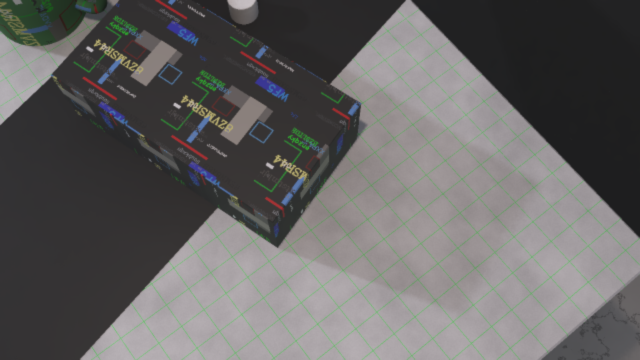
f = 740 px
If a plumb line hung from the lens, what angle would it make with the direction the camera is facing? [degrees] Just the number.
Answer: 20
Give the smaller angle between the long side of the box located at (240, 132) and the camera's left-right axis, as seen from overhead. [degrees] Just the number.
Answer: 34
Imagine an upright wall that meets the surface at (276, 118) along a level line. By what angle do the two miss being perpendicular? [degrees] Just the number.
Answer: 0
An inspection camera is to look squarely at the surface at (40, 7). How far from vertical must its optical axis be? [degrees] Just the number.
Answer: 88
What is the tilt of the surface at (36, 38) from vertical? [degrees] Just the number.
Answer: 4
